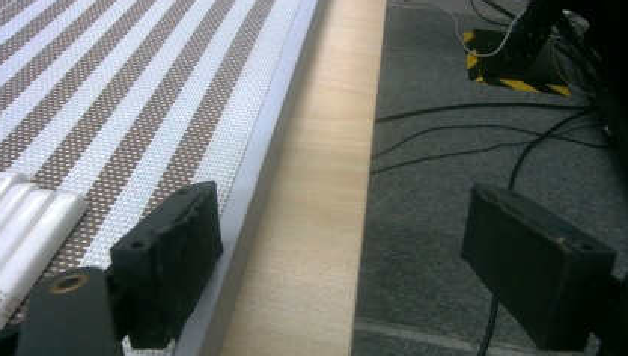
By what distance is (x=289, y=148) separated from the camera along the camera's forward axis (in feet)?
0.491

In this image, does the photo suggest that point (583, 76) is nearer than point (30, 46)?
No

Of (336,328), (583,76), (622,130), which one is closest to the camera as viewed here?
(336,328)

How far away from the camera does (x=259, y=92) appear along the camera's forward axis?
0.144 m

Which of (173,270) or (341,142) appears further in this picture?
(341,142)

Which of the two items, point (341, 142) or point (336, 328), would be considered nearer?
point (336, 328)

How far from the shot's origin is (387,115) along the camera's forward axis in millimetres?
1062

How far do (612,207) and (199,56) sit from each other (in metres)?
1.119

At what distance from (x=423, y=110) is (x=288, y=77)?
1009 millimetres

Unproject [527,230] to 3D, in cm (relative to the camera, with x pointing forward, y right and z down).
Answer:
(7.0, 4.6, 1.1)

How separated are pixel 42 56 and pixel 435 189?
869mm

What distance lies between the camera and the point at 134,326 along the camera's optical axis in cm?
6.2

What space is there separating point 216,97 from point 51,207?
7.2cm

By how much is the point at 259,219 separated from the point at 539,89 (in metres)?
1.347

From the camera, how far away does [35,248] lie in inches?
3.77

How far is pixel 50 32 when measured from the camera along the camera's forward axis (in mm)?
169

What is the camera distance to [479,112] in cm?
106.8

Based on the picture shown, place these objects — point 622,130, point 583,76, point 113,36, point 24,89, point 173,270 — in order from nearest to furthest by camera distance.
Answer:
point 173,270 → point 24,89 → point 113,36 → point 622,130 → point 583,76

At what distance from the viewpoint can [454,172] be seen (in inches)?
36.28

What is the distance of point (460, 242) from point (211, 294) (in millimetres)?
812

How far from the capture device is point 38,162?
0.120m

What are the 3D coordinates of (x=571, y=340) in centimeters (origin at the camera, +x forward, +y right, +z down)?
(6.4, 5.1, 3.2)

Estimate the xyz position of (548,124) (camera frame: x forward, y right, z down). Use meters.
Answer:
(1.049, 0.756, -0.172)
